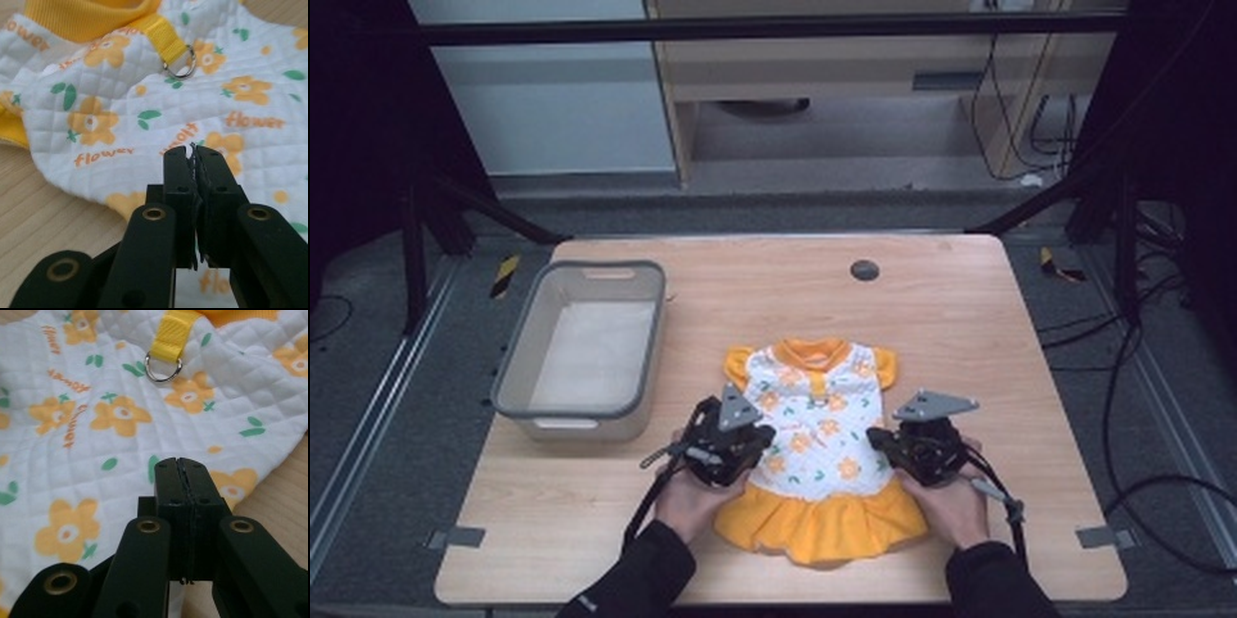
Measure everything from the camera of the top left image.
1. depth from camera for the white fabric located at (248, 121)
That's 0.161 m.
2. Estimate how far from the lens the point at (306, 99) is.
It's about 0.169 m away.
3. The point at (37, 72) or the point at (234, 191), farther from camera?
The point at (37, 72) sits farther back.
4. The point at (40, 14) and the point at (256, 286): which of them is farther from the lens?
I think the point at (40, 14).
5. How distant is the point at (256, 286) from the white fabric located at (248, 121)?
roughly 0.115 m
6. How far apart are the point at (220, 80) and the point at (234, 191) in real space, point to point?
The distance is about 0.124 m.
